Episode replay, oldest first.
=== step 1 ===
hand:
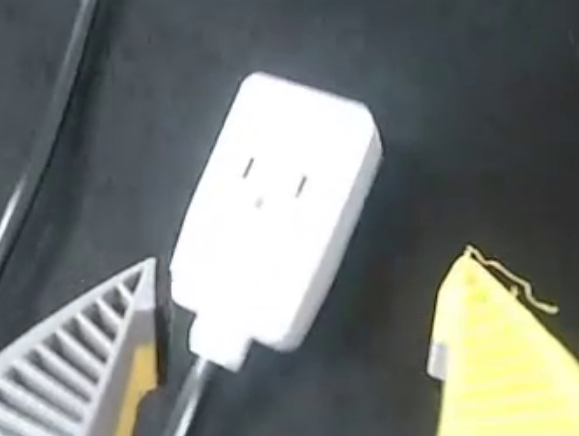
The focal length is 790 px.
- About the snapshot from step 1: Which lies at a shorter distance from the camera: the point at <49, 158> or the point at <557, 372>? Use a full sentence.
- Between the point at <49, 158> and the point at <557, 372>, the lens is nearest to the point at <557, 372>.
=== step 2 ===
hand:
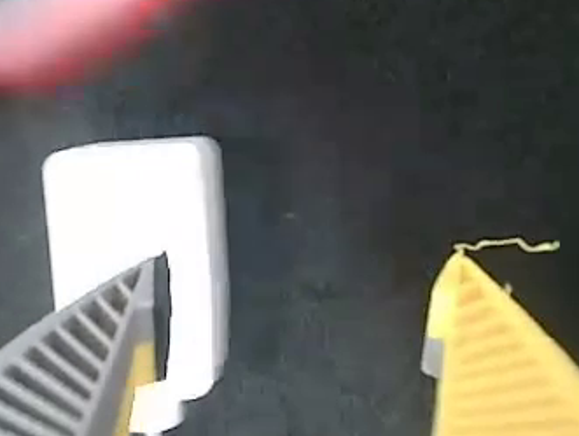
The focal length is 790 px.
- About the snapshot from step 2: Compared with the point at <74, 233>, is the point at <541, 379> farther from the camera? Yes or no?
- no
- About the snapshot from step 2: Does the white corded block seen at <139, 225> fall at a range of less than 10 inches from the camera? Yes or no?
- yes
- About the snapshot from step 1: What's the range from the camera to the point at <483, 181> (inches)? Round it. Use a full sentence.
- From where the picture was taken, the point at <483, 181> is about 8 inches away.
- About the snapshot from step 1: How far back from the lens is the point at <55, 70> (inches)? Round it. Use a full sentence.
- Judging by eye, the point at <55, 70> is 9 inches from the camera.
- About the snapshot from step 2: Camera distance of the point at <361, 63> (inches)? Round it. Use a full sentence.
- The point at <361, 63> is at a depth of 6 inches.
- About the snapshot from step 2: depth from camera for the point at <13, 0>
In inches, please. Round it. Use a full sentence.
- From where the picture was taken, the point at <13, 0> is about 6 inches away.
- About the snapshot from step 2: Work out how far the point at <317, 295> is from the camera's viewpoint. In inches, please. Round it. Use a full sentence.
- The scene depth at the point at <317, 295> is 6 inches.
